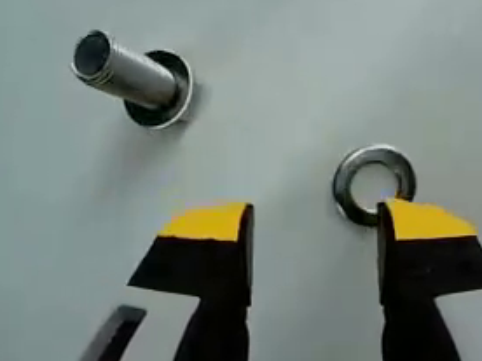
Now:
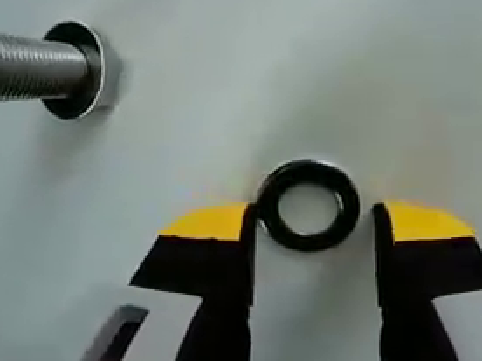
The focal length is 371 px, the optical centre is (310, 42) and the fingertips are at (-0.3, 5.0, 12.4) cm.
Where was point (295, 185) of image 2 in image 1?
[365, 167]
